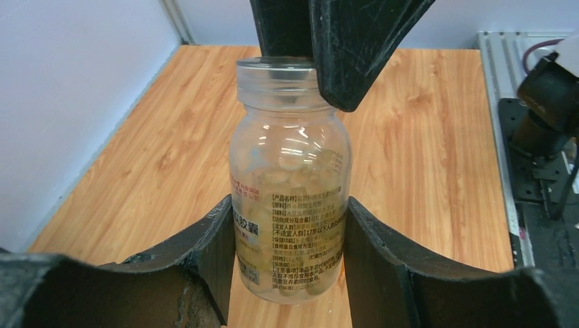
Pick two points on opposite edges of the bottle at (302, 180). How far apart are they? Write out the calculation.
Actual span ≈ 4.6 cm
Opposite edges: (231, 180), (349, 180)
Apparent span = 349 - 231 = 118 px
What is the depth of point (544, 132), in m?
0.40
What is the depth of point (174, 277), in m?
0.06
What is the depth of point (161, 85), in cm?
68.3
